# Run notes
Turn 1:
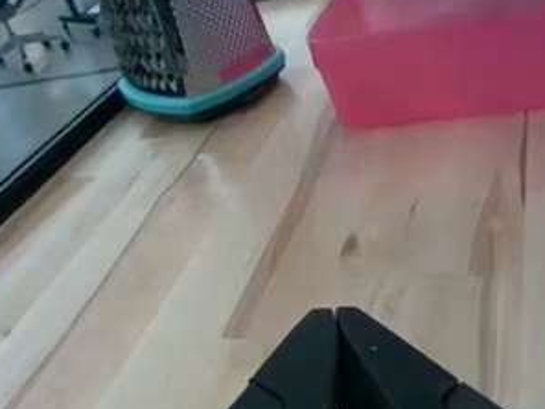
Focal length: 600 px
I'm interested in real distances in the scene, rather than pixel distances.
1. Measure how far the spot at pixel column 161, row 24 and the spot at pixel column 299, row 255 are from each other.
231 millimetres.
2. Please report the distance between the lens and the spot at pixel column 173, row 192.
409 millimetres.
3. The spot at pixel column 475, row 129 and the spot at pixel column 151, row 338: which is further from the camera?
The spot at pixel column 475, row 129.
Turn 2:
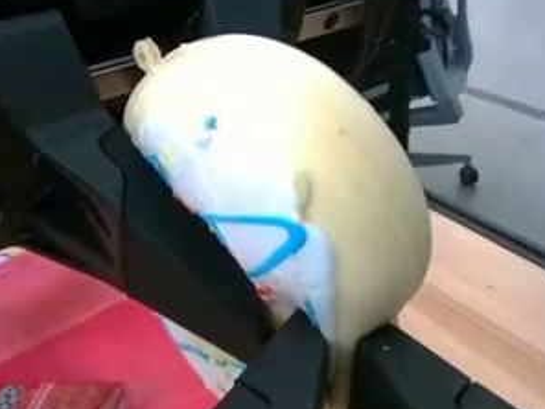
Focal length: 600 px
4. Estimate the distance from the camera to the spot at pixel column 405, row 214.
93 millimetres.
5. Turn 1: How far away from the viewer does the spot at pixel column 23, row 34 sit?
4653 millimetres.
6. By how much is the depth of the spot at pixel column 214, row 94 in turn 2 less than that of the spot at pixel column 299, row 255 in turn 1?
217 millimetres.
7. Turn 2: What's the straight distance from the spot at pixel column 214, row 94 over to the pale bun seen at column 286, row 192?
21 millimetres.
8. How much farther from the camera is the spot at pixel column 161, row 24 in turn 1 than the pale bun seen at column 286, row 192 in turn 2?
360 millimetres.
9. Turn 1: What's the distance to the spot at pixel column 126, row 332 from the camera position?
302 millimetres.
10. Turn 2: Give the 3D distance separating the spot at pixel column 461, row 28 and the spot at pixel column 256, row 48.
1683 millimetres.
